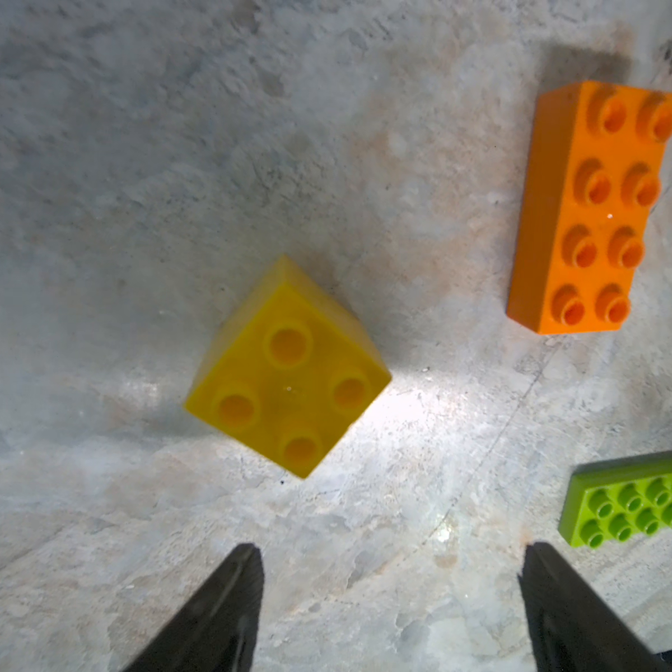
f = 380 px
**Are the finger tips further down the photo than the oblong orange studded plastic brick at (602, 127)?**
Yes.

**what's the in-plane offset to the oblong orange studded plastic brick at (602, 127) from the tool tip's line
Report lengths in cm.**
Right: 5.3 cm; up: 9.1 cm.

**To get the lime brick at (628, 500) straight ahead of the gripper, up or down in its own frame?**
Down.

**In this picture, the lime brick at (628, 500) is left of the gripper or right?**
Right.

